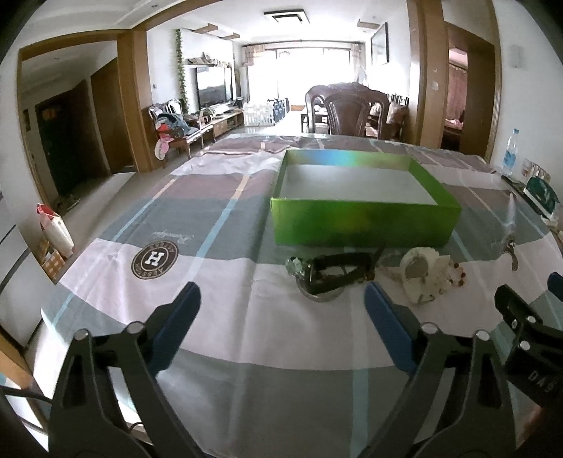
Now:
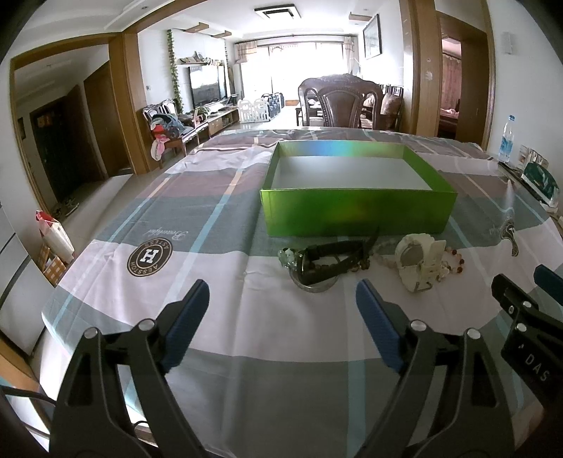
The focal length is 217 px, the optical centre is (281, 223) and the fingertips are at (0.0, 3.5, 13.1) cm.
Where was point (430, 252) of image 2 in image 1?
[434, 266]
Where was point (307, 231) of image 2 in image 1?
[314, 240]
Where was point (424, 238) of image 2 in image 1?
[429, 252]
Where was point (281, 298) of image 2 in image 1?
[287, 306]
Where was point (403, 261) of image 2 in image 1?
[407, 274]
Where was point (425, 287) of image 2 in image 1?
[428, 299]
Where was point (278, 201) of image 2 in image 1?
[287, 210]
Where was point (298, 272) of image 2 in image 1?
[306, 282]
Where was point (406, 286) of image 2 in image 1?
[410, 298]
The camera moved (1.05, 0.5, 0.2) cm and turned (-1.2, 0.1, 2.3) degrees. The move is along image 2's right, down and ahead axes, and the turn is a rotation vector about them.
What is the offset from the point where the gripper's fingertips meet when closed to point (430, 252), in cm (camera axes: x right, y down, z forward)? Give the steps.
In image 1: (434, 266)
Lens distortion: too large to triangulate
Depth ≈ 16.8 cm
Right of the camera ≈ 14.0 cm
Down from the camera ≈ 2.7 cm
Offset = (right, down, depth) − fingertips = (14.0, 2.7, 16.8) − (0.0, 3.5, 13.1) = (14.0, -0.8, 3.7) cm
Between the fingers? no
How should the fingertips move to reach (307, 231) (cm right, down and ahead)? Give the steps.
In image 1: (314, 240)
Lens distortion: small
Corrected for the turn = (314, 240) rotated by (1.2, -0.1, -2.3) degrees = (314, 234)
Parallax in x = 314 − 307 = 7 px, too small to triangulate
Depth ≈ 28.8 cm
Right of the camera = (x − centre x) × depth ÷ focal length = (307 − 281) × 28.8 ÷ 217 = 3.5 cm
Down from the camera = (y − centre y) × depth ÷ focal length = (231 − 223) × 28.8 ÷ 217 = 1.1 cm
Offset = (right, down, depth) − fingertips = (3.5, 1.1, 28.8) − (0.0, 3.5, 13.1) = (3.5, -2.4, 15.7) cm
Between the fingers? no
